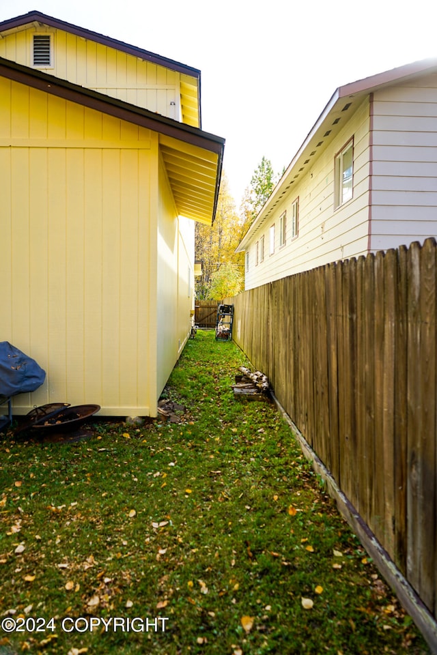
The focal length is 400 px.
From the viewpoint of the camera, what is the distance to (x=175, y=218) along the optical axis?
906cm

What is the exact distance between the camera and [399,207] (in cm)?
575

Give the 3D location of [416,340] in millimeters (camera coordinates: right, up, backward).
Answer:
(1005, -64, -2006)

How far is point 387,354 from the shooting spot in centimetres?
235

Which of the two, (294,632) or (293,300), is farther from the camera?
(293,300)

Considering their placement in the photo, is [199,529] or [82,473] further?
[82,473]

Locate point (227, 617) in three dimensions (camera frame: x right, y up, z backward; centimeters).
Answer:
(5, -157, -214)

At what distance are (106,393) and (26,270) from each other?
6.55ft

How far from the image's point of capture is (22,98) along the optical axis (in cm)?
527

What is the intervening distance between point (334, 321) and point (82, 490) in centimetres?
273

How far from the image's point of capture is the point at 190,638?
79.8 inches

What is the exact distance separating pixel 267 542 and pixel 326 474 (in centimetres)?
97

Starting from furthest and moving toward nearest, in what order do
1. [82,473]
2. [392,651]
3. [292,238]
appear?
[292,238]
[82,473]
[392,651]

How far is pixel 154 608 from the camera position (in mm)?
2232

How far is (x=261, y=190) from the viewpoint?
3662 centimetres

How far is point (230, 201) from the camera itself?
36.1 metres

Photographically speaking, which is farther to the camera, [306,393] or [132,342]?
[132,342]

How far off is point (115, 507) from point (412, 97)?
6.60 meters

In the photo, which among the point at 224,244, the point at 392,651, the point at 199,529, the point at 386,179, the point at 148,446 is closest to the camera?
the point at 392,651

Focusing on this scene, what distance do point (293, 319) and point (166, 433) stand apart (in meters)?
2.21

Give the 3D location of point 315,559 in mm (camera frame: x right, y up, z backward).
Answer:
(634, -1520, -2598)

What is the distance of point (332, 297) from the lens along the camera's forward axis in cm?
348

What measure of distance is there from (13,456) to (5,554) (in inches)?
71.4
